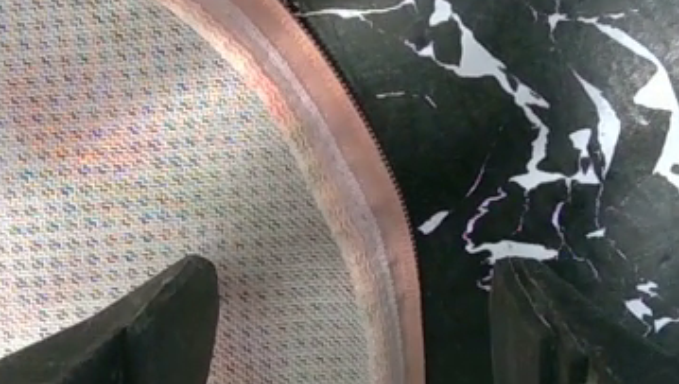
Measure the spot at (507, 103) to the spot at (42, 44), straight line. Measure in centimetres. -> 8.2
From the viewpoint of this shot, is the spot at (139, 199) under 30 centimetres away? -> yes
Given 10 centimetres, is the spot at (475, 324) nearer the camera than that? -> no
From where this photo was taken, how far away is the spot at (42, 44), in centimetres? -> 14.7
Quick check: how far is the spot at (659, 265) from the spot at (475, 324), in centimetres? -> 3.6
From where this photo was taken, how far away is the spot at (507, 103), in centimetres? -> 14.2
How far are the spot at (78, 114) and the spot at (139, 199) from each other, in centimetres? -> 1.9
